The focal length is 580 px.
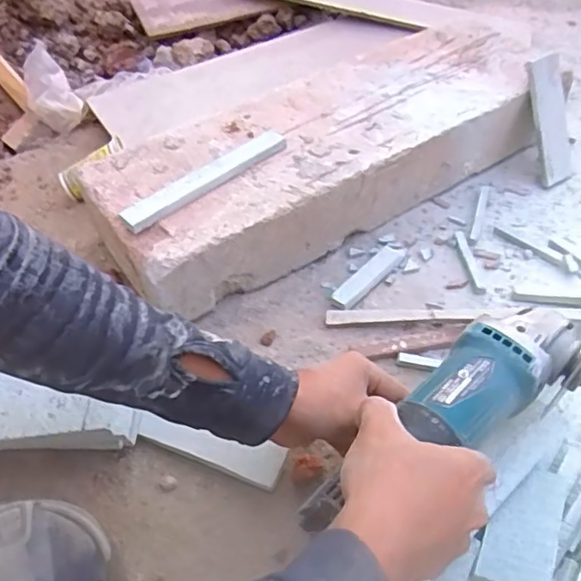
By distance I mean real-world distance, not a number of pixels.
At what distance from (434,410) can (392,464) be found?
2.96 inches

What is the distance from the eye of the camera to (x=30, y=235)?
1.122ft

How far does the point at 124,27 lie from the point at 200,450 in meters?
0.805

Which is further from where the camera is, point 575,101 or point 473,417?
point 575,101

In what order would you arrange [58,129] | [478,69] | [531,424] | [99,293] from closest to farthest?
1. [99,293]
2. [531,424]
3. [478,69]
4. [58,129]

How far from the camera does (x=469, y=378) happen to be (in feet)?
1.302

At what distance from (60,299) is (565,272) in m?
0.535

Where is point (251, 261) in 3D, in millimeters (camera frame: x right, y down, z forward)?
(-40, -30, 601)

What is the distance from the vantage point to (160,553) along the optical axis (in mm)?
462

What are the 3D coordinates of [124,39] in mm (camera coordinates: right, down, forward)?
(-286, -433, 998)

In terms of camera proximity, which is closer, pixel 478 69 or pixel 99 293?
pixel 99 293

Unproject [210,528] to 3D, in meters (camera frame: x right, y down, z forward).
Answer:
(-0.065, 0.194, 0.473)

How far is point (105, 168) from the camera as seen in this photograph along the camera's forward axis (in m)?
0.636

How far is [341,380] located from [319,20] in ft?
2.814

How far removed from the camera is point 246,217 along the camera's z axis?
57.3 cm

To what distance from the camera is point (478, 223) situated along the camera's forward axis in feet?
2.310

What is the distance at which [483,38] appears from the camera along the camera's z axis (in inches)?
31.20

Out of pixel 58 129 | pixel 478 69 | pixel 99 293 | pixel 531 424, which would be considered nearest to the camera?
pixel 99 293

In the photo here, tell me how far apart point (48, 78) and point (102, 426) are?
632mm

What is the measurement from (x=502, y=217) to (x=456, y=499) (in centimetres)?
47.2

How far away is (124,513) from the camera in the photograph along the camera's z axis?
0.482 meters

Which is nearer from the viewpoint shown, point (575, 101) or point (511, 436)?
point (511, 436)

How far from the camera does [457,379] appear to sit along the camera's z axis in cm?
39.8
